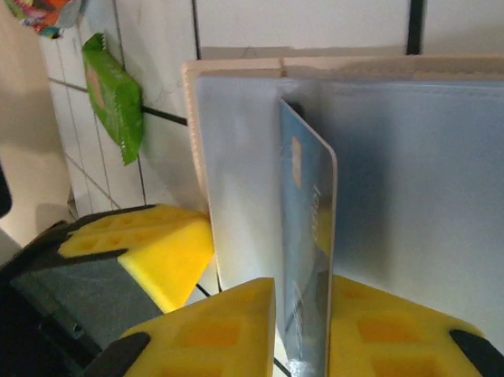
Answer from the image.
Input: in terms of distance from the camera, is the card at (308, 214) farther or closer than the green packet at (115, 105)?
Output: closer
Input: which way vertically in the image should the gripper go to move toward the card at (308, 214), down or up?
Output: up
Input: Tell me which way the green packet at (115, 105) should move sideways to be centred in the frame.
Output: right
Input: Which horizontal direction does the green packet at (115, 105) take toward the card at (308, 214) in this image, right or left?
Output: right
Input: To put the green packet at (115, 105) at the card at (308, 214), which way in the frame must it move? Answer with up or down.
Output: down
